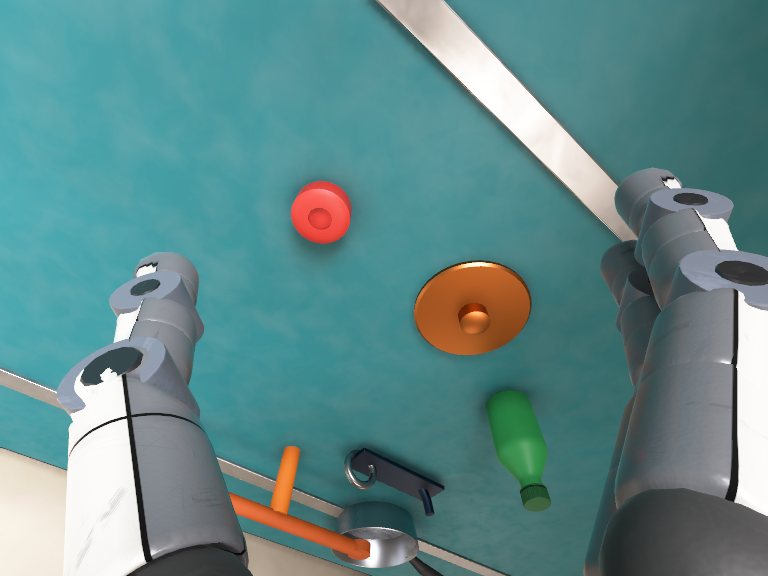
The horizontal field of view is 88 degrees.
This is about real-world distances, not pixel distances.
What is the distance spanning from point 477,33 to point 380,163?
0.446ft

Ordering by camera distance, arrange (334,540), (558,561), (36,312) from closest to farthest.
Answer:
(36,312)
(334,540)
(558,561)

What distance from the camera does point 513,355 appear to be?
1.755 ft

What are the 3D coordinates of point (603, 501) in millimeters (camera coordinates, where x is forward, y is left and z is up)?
(67, -37, -36)

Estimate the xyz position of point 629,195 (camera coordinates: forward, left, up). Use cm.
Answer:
(10.9, -6.8, 2.5)

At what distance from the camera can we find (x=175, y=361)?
0.090m

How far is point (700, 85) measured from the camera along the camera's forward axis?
349mm

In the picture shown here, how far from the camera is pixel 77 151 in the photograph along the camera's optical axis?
390 millimetres

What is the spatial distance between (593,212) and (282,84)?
33.2cm

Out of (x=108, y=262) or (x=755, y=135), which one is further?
(x=108, y=262)

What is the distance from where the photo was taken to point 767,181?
39.6cm

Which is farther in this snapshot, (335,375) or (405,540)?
(405,540)

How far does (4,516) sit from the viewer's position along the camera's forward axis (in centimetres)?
192.6

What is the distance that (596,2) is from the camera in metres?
0.317

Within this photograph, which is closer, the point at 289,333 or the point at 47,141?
the point at 47,141

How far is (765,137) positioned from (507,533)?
79.3 centimetres

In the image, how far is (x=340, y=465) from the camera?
687 mm

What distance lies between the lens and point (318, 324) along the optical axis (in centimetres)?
50.9

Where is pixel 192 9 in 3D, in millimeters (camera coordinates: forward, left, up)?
(324, 157, 228)

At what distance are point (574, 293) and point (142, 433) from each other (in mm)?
492

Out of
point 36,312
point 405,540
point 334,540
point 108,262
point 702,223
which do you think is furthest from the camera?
point 405,540

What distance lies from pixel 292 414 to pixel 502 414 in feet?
1.027

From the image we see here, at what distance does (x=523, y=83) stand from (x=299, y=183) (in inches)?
9.05
